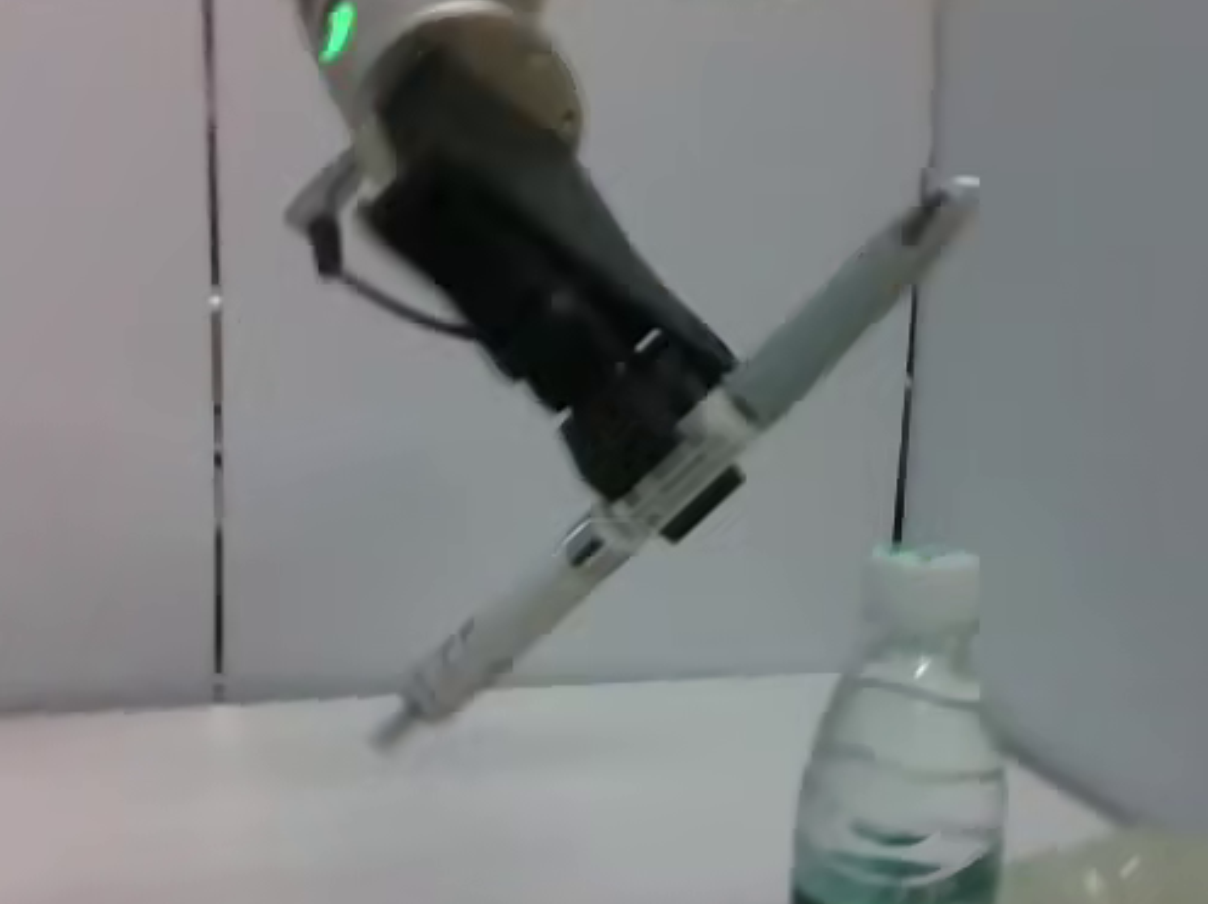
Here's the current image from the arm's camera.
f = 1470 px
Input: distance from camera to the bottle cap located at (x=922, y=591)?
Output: 0.398 m
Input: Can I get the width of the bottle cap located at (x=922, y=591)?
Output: 0.031 m
